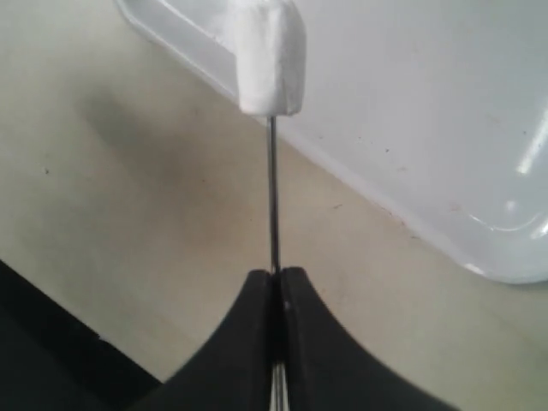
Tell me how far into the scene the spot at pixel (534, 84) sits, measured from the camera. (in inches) Roughly 6.8in.
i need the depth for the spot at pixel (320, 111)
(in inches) It's 8.2in away.
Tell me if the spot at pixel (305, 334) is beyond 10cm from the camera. No
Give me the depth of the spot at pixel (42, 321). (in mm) About 316mm from the camera.
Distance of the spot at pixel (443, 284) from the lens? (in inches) That's 7.9in.
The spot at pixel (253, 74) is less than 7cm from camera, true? No
